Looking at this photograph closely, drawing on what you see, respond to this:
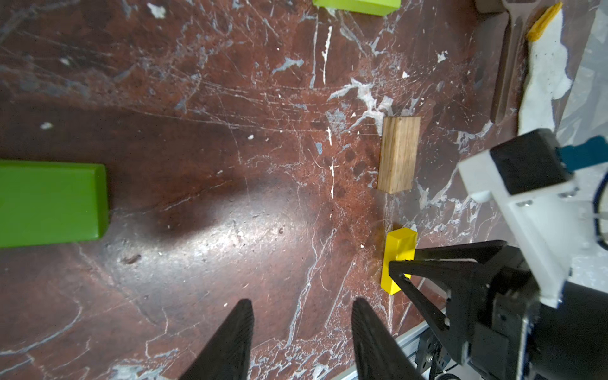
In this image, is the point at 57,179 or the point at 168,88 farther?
the point at 168,88

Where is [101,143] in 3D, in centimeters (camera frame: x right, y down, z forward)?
(-9.2, -1.9, 9.7)

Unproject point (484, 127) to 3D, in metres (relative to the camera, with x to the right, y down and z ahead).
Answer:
(0.226, -0.072, 0.263)

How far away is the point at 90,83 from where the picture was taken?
91 mm

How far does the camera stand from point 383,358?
0.063 metres

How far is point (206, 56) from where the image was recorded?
0.108 m

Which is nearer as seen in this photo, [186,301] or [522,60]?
[186,301]

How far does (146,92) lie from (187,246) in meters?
0.079

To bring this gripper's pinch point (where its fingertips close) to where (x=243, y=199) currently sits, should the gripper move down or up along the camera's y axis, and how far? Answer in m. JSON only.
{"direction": "up", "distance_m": 0.044}

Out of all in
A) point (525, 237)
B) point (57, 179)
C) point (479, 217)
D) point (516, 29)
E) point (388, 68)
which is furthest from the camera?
point (479, 217)

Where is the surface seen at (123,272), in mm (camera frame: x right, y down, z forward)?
(-95, 41, 113)

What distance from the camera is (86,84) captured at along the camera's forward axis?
0.090 m

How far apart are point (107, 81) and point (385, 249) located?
0.236 m

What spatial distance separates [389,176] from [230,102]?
13.3cm

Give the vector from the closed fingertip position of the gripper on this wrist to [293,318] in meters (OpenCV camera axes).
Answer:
(-0.008, 0.053, 0.086)

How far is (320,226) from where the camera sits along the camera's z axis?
6.78 inches

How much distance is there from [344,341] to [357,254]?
9.7 centimetres

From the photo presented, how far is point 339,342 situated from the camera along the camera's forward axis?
0.222m

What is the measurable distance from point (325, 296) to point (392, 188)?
109 mm

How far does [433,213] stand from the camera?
0.252 metres

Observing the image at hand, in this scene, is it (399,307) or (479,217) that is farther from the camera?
(479,217)

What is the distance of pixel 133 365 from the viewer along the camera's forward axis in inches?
5.01

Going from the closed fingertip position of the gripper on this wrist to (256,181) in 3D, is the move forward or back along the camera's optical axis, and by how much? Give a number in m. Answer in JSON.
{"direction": "forward", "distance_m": 0.042}

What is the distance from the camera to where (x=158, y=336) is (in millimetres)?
130

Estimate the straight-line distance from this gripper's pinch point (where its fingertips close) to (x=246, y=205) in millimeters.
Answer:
69

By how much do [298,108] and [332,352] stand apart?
22.5 centimetres

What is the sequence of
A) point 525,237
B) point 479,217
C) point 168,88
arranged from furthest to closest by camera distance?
point 479,217 > point 525,237 > point 168,88
